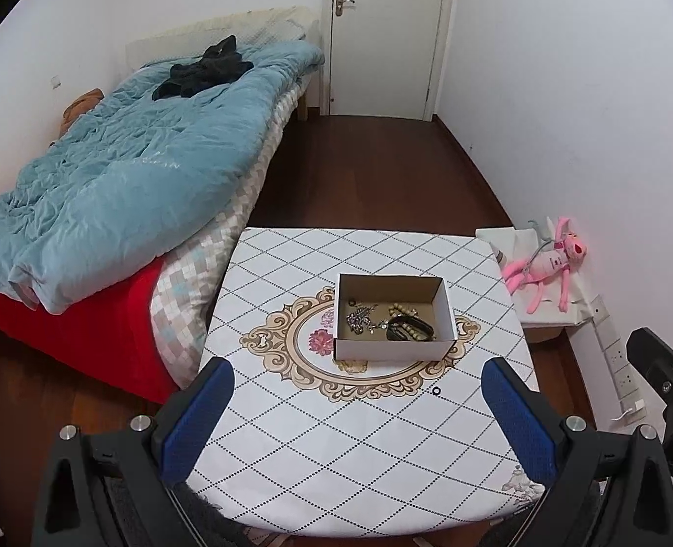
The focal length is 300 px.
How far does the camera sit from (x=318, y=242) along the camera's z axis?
620mm

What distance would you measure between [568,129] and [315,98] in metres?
1.86

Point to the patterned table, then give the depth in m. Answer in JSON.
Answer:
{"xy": [354, 453], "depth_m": 0.360}

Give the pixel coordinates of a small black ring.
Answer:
[436, 391]

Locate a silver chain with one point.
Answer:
(361, 318)

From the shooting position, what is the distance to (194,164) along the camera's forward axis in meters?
0.57

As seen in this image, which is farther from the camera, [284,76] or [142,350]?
[284,76]

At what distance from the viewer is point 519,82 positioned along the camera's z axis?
99.3 centimetres

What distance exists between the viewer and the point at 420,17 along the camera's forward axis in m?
1.52

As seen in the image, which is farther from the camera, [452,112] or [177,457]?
[452,112]

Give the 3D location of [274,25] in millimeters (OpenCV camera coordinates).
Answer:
(-453, -1668, 1499)

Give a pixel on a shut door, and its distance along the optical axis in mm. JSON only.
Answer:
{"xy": [388, 26], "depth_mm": 1606}

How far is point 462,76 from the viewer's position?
156.0 cm

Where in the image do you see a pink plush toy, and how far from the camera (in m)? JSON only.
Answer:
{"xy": [550, 267], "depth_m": 0.821}

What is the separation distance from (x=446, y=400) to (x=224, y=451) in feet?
1.10

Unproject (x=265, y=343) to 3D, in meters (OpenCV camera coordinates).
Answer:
(-0.116, 0.113, 0.471)

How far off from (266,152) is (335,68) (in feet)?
4.95

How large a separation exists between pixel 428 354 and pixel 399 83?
2242 mm

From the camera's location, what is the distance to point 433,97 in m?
2.04

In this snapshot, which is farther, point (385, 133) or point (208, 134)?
point (385, 133)

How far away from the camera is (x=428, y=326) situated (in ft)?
1.51

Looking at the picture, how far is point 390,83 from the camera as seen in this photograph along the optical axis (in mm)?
1976

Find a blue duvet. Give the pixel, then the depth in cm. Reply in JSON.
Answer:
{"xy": [133, 174], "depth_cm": 49.3}
